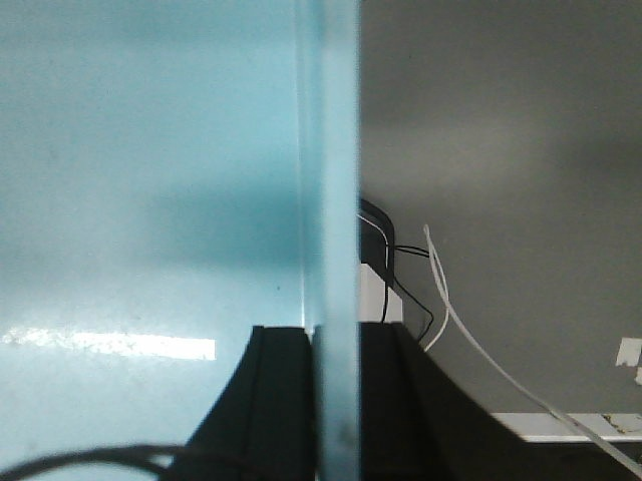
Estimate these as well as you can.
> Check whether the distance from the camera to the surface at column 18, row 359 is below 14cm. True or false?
False.
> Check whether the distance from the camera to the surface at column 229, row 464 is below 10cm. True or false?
True.
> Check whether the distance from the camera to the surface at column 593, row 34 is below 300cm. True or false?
True.
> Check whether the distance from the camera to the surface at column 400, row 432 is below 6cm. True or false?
False.
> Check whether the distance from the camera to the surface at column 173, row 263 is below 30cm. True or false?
True.
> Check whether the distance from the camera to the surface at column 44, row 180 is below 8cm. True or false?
False.
